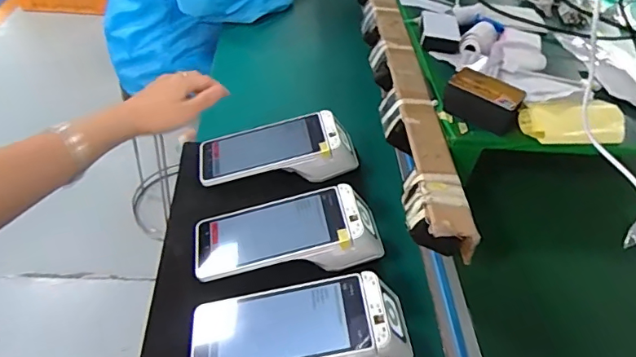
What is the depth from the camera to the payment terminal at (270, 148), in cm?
65.5
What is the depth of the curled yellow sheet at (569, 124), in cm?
61.7
